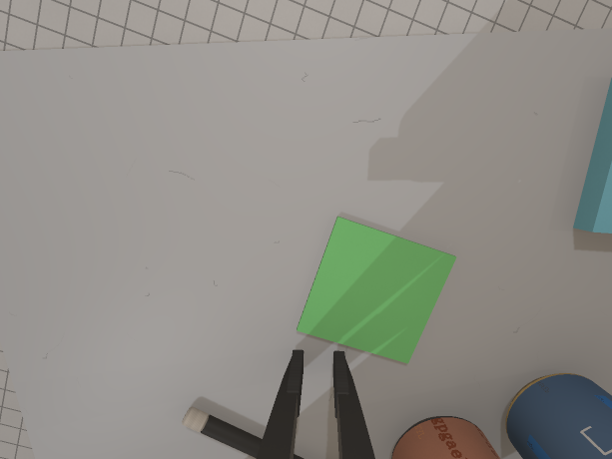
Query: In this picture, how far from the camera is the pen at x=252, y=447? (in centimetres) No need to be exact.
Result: 15 cm
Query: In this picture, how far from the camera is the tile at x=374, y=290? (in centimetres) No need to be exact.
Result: 13 cm
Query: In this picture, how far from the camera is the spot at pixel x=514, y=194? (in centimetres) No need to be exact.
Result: 12 cm
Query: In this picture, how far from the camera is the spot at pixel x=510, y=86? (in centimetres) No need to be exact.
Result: 12 cm
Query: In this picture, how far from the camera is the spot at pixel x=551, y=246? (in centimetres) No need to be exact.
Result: 13 cm
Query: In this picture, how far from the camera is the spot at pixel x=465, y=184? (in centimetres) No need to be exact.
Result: 12 cm
